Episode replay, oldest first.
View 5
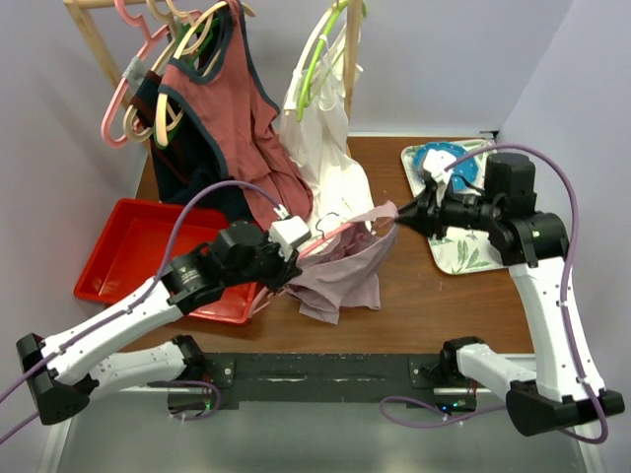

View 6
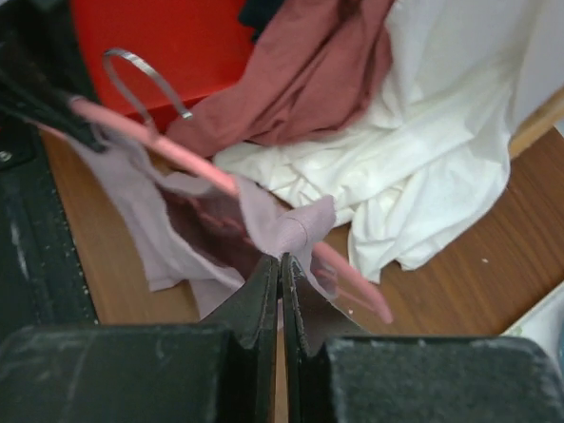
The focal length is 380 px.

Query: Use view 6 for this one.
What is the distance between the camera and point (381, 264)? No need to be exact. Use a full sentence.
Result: From where the picture was taken, point (381, 264) is about 18 in away.
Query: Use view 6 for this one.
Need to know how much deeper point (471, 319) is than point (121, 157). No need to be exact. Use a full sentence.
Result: With point (121, 157) set to zero depth, point (471, 319) sits at 6 in.
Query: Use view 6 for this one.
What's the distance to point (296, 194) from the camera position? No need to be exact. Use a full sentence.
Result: The depth at point (296, 194) is 19 in.
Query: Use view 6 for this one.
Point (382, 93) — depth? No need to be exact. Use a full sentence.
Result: Looking through the camera, point (382, 93) is about 17 in away.
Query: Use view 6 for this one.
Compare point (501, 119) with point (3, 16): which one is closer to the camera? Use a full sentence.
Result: Looking at point (501, 119) and point (3, 16), the camera sits closer to point (3, 16).
